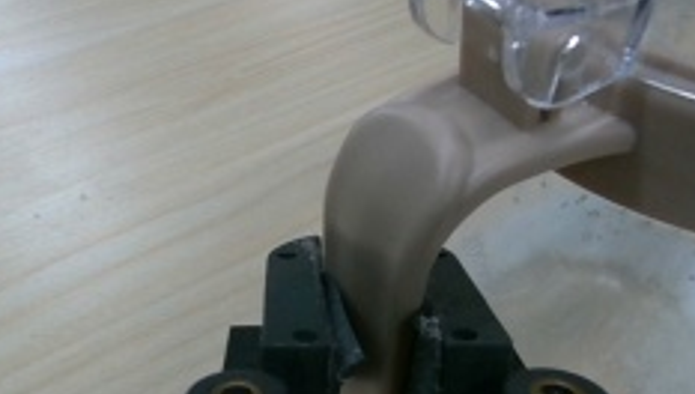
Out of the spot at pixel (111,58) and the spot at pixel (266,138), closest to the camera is the spot at pixel (266,138).
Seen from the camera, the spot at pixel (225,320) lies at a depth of 16.1 centimetres.
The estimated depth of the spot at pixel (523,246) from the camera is 17.8 centimetres.
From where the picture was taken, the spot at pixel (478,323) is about 8.0 centimetres away.
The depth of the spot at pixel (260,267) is 17.4 centimetres.
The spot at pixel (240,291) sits 16.8 centimetres from the camera.
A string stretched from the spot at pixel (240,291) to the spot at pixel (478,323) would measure 9.9 centimetres.
